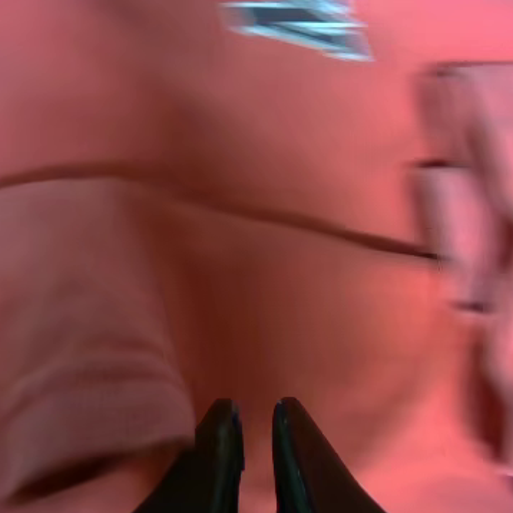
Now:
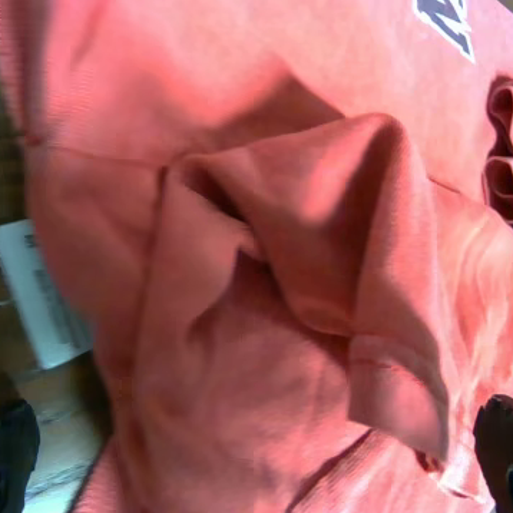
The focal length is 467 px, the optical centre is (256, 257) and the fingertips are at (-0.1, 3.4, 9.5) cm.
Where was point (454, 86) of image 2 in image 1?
[323, 96]
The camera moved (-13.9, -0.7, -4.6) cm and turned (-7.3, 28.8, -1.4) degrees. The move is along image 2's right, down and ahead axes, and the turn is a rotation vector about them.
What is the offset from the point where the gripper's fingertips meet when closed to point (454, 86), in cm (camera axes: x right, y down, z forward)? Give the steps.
Same point in image 1: (323, 96)
Lens distortion: small
Without the rotation = (323, 96) rotated by (7.3, -28.8, 1.4) degrees = (82, 12)
Parallax in x = 82 - 454 = -372 px
Pixels from centre = 82 - 256 = -174 px
Depth = (focal length × move right - pixels from centre × move ahead) / parallax = (467 × (-13.9) - (-174) × (-4.6)) / (-372) = (-6491.3 - 800.4) / (-372) = -7291.7 / (-372) = 19.6 cm
Right of the camera = (x - centre x) × depth / focal length = (454 - 256) × 19.6 / 467 = 8.3 cm
Down from the camera = (y - centre y) × depth / focal length = (86 - 257) × 19.6 / 467 = -7.2 cm
From the fingertips = (right, down, depth) - fingertips = (8.3, -7.2, 19.6) - (-0.1, 3.4, 9.5) = (8.4, -10.6, 10.1) cm
Would the fingertips close on that exact spot? no
